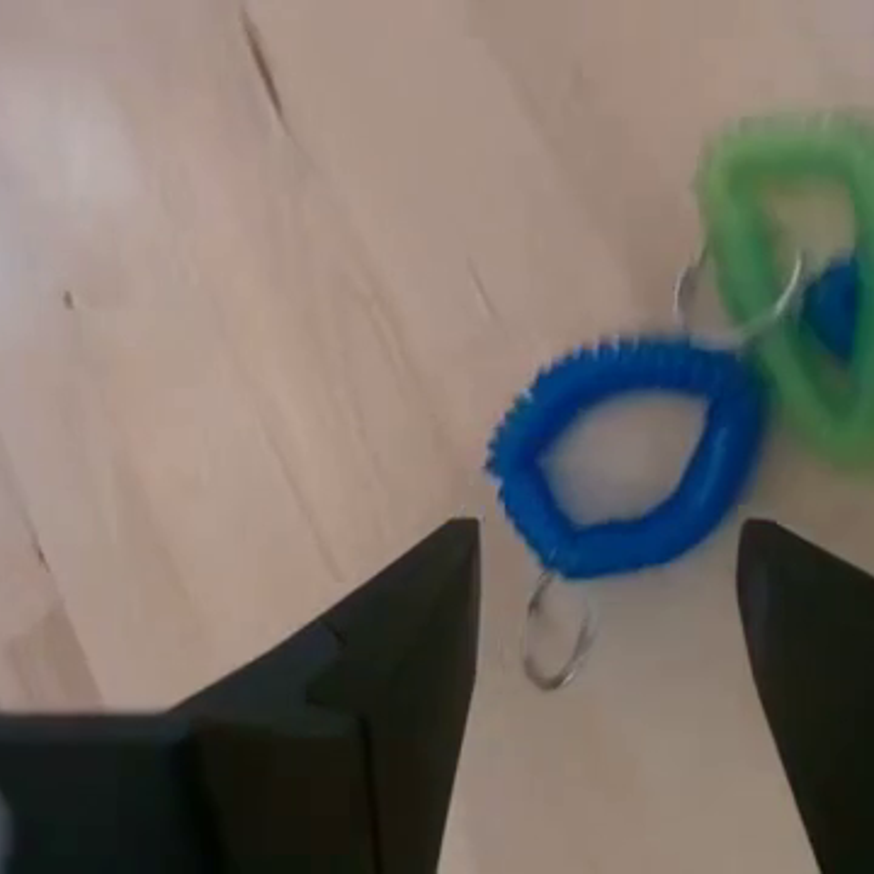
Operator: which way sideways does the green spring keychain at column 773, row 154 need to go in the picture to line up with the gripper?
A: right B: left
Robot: B
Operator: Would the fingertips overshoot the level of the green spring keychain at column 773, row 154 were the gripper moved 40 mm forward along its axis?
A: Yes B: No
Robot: B
